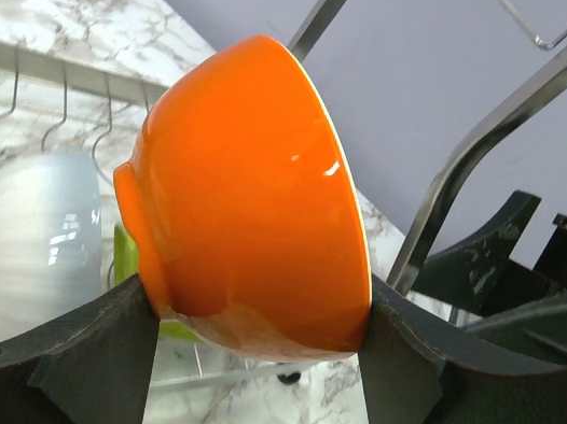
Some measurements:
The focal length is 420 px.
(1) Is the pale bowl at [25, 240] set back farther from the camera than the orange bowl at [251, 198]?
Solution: yes
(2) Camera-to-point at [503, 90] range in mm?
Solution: 543
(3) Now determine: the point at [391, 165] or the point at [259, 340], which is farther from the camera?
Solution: point at [391, 165]
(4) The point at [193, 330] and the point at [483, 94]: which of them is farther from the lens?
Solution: point at [483, 94]
